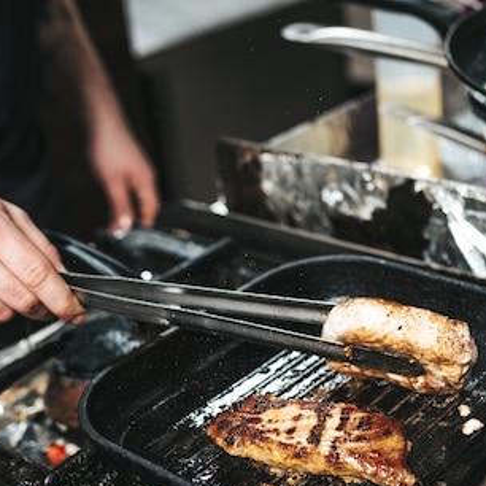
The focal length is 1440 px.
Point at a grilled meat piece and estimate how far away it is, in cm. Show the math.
Location: (316, 439)
Endpoints: (212, 420), (405, 456)
Size in pixels = sqrt((405 - 212)^2 + (456 - 420)^2) = 196 px
Actual size: about 10.5 cm
Distance = focal length * actual size / size in pixels = 1440 * 10.5 / 196 = 77.1 cm
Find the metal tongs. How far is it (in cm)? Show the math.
Location: (227, 316)
Endpoints: (62, 275), (421, 367)
Size in pixels = sqrt((421 - 62)^2 + (367 - 275)^2) = 371 px
Actual size: about 21.0 cm
Distance = focal length * actual size / size in pixels = 1440 * 21.0 / 371 = 81.5 cm
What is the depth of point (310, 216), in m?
1.04
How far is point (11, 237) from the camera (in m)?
0.84
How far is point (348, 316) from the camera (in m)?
0.80
